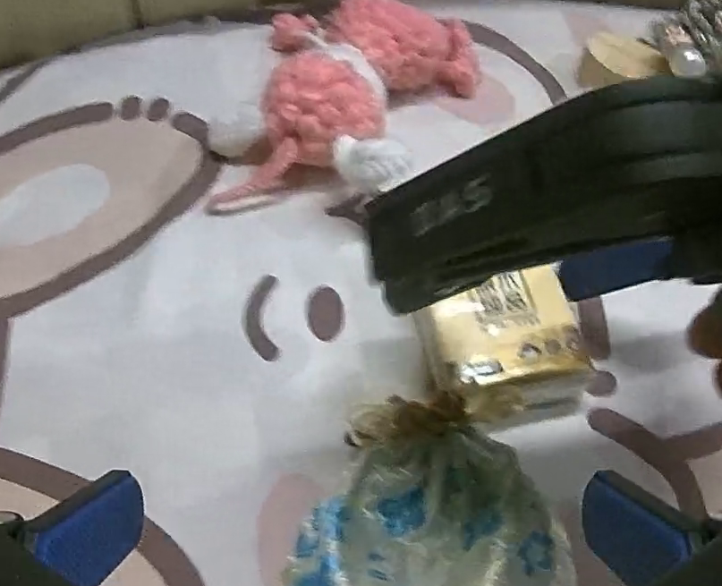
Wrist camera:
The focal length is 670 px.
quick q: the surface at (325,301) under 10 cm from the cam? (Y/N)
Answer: N
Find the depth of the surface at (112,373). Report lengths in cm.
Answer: ~23.0 cm
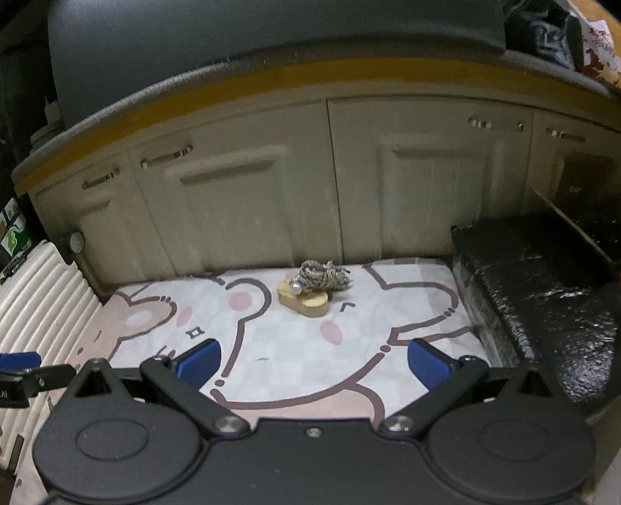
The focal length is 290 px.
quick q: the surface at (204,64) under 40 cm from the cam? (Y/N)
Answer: Y
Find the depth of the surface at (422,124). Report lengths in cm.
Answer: ~33.3 cm
